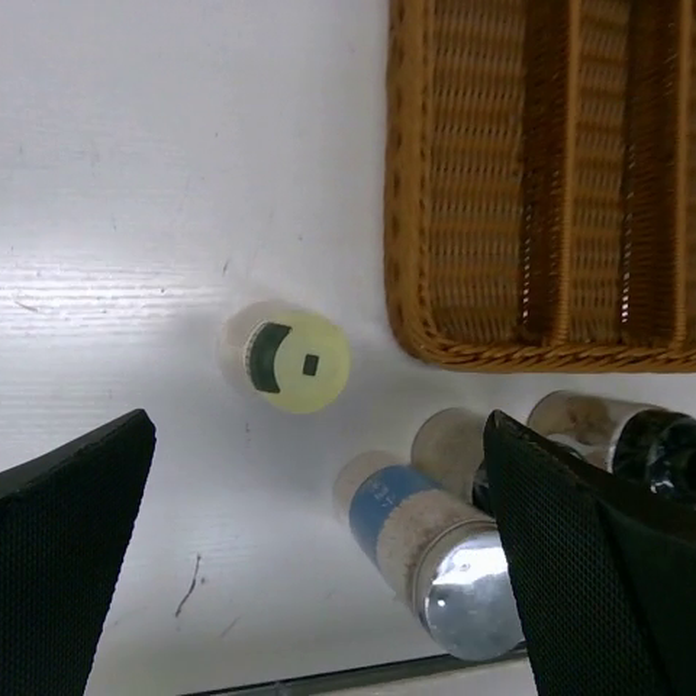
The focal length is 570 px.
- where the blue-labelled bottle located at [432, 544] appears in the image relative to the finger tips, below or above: below
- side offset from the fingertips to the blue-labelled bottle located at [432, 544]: 4.8 cm to the right
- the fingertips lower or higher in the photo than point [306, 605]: higher
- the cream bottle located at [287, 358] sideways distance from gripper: 1.7 cm to the left
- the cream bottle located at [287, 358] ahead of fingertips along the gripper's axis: 7.9 cm
